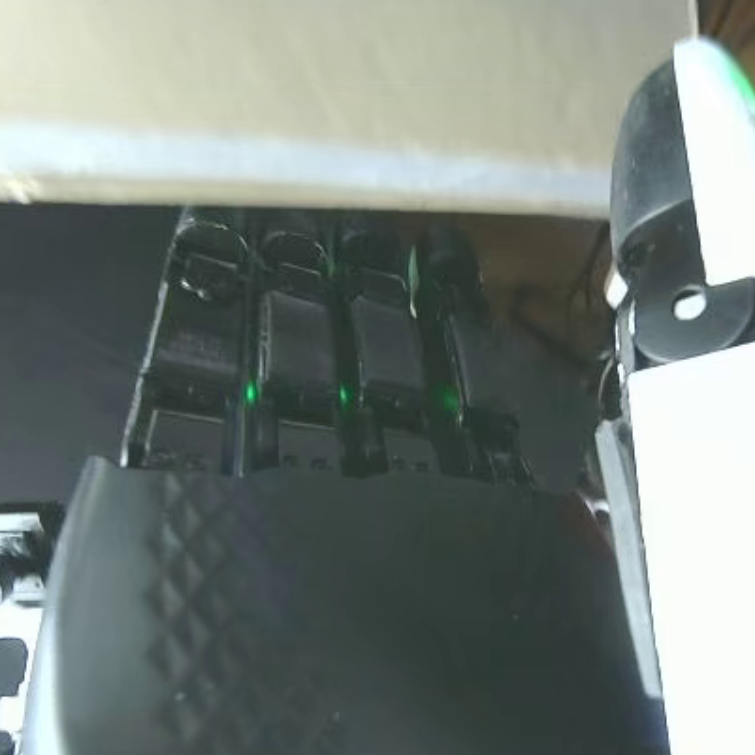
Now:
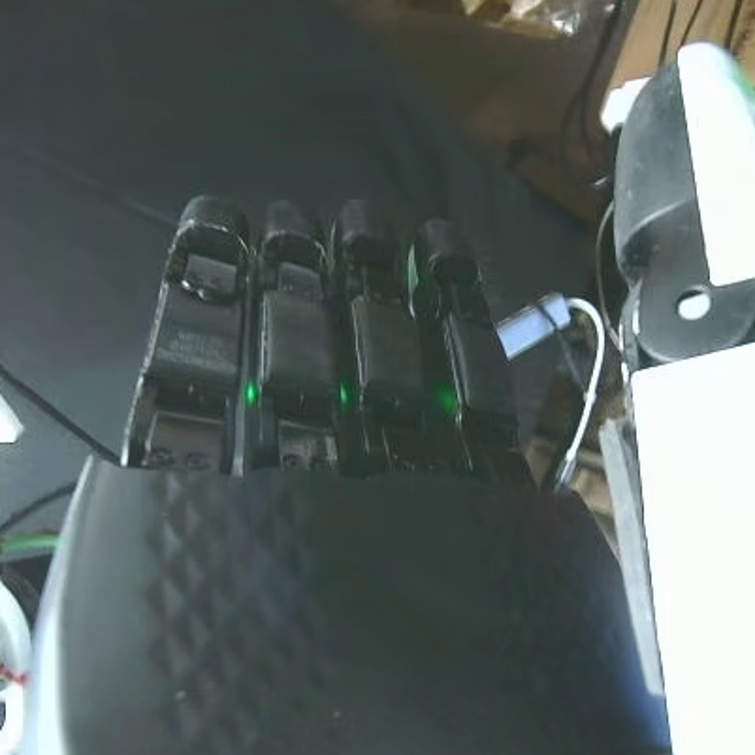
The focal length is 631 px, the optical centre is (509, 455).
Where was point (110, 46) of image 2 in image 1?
[139, 230]
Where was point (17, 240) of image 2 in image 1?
[26, 410]
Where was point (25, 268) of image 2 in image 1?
[30, 437]
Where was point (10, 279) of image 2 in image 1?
[13, 448]
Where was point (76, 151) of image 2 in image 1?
[95, 325]
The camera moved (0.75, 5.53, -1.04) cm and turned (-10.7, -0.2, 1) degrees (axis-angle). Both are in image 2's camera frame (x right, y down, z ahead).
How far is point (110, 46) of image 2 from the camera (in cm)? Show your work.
In image 1: (139, 230)
Lens distortion: too large to triangulate
Estimated depth ≈ 53.2 cm
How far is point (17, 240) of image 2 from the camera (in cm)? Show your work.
In image 1: (26, 410)
Lens distortion: too large to triangulate
Estimated depth ≈ 52.1 cm
